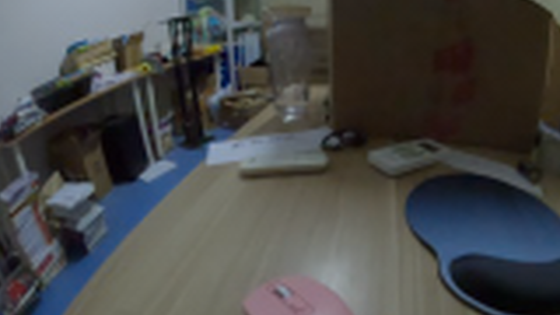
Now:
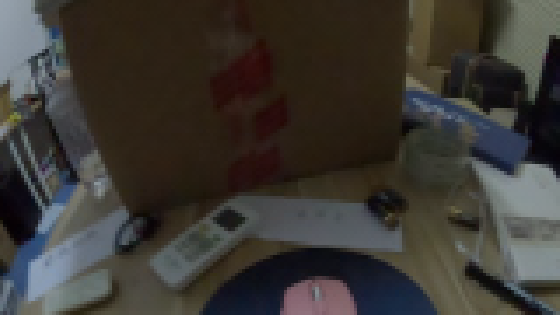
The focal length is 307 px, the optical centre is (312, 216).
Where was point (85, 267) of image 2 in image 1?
[287, 152]
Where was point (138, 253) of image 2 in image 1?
[345, 152]
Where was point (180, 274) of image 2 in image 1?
[397, 163]
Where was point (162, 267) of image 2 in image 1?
[382, 157]
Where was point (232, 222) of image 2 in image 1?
[431, 148]
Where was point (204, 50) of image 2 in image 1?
[435, 30]
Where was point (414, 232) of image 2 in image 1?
[548, 190]
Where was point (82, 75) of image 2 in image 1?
[339, 13]
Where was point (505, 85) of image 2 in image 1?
out of view
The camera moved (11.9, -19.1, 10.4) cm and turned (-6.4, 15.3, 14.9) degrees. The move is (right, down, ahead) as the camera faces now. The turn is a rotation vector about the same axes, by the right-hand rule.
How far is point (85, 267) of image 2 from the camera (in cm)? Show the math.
In image 1: (287, 152)
Lens distortion: too large to triangulate
Depth ≈ 32.5 cm
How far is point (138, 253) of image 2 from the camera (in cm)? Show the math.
In image 1: (345, 152)
Lens distortion: too large to triangulate
Depth ≈ 34.4 cm
